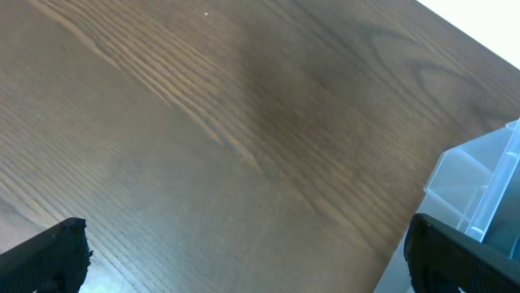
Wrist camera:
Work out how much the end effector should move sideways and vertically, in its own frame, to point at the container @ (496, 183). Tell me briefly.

Move 22.7 centimeters to the right and 10.9 centimeters down.

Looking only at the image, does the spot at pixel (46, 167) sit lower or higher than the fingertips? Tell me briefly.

The spot at pixel (46, 167) is higher in the image.

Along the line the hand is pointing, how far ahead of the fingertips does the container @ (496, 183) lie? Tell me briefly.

16.5 centimeters or so.

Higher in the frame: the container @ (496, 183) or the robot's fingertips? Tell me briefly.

In the frame, the container @ (496, 183) appears higher than the robot's fingertips.

